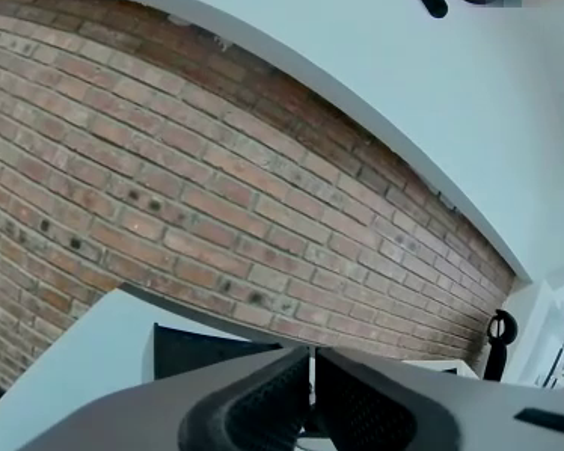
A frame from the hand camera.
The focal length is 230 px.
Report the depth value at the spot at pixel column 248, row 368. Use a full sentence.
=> Along the camera's viewing axis, the spot at pixel column 248, row 368 is 8.1 centimeters out.
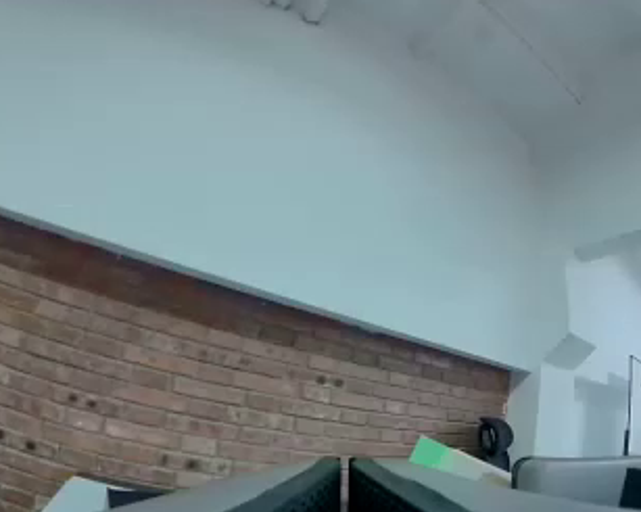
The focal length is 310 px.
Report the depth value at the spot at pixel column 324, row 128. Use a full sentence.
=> Along the camera's viewing axis, the spot at pixel column 324, row 128 is 122.9 centimeters out.
